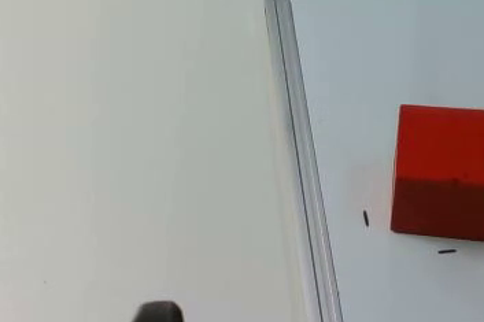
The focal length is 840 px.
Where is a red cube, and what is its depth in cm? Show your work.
Pixel: (449, 155)
Endpoints: (444, 236), (453, 108)
Size in pixels = sqrt((453 - 444)^2 + (236 - 108)^2) = 128 px
True size: about 6.7 cm
Distance from the camera = focal length * true size / size in pixels = 840 * 6.7 / 128 = 44.0 cm
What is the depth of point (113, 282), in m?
0.444
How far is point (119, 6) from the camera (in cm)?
59.3
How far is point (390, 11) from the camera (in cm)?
56.9
